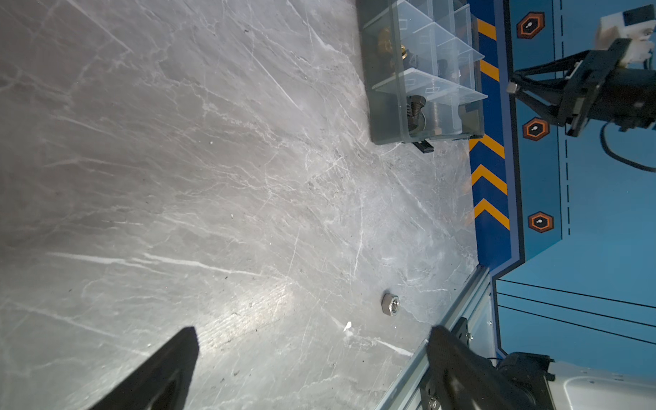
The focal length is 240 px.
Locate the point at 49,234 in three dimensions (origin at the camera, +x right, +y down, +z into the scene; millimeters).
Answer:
(-139, 14, 111)

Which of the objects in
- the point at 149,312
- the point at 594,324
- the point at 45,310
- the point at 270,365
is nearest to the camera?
the point at 45,310

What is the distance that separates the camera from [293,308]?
8.51 inches

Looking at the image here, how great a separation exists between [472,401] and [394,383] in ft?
1.010

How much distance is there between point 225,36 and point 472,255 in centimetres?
62.5

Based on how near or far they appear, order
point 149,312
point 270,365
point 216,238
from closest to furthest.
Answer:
point 149,312 < point 216,238 < point 270,365

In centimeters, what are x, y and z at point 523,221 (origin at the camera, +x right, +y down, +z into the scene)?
(46.2, 3.7, 59.8)

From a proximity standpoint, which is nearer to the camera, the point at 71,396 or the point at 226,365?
the point at 71,396

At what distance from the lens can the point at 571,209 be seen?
54.3 cm

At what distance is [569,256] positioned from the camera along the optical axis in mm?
561

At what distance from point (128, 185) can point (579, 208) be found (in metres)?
0.758

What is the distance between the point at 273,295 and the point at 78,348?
0.389ft

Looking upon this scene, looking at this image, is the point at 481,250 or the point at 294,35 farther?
the point at 481,250

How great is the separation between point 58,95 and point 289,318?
0.204 m

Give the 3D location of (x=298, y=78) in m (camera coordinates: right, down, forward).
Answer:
(-0.029, -0.111, 0.223)

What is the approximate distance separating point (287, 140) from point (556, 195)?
0.634 meters

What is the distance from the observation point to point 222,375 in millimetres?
171

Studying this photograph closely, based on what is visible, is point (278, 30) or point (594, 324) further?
point (594, 324)

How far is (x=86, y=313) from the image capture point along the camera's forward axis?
121 mm

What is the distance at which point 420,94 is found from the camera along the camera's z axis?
0.317 m

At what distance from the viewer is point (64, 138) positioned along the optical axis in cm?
11.6

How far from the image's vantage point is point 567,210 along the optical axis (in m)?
0.547

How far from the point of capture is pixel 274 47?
20.5 centimetres
